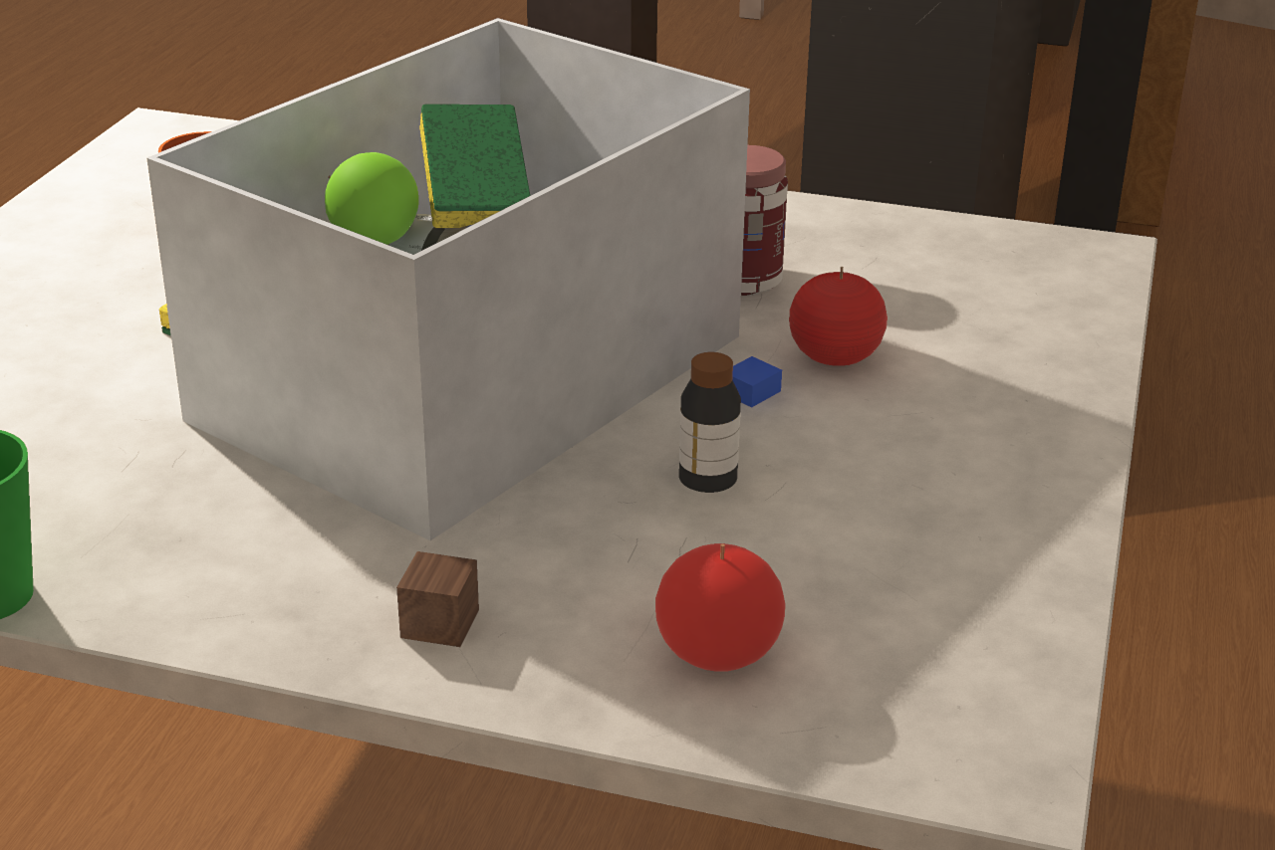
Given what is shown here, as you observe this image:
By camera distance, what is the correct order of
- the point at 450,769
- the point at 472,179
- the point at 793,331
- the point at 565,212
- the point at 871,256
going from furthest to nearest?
1. the point at 450,769
2. the point at 871,256
3. the point at 793,331
4. the point at 472,179
5. the point at 565,212

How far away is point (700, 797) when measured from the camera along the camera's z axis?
3.664 ft

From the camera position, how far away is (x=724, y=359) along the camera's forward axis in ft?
4.389

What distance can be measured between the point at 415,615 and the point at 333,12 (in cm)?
354.5

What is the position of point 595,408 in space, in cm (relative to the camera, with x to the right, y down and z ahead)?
(-3.2, -1.3, 142.7)

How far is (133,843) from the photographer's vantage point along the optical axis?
2.118 metres

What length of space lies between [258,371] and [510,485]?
0.200m

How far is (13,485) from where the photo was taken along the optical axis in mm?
1186

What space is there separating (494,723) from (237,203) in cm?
40.9

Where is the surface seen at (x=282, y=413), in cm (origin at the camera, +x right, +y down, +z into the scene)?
(-25.8, -0.8, 135.8)

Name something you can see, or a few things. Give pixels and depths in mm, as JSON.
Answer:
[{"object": "block", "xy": [437, 598], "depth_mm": 1193}]

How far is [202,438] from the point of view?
4.672ft

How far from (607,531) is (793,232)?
1.700ft

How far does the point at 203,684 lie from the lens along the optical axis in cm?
118.8

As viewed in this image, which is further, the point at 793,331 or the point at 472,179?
the point at 793,331

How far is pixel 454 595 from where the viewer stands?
1.189 m

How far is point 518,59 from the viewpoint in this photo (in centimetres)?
158.7

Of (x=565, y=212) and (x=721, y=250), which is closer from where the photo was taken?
(x=565, y=212)
